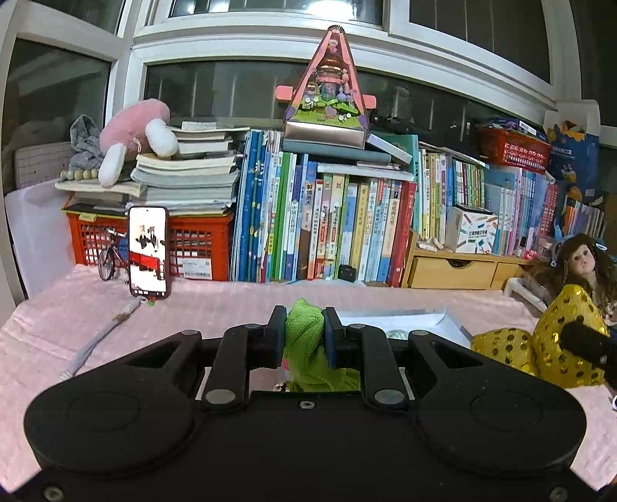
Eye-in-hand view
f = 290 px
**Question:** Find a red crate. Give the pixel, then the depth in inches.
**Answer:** 193,247, 20.3 inches

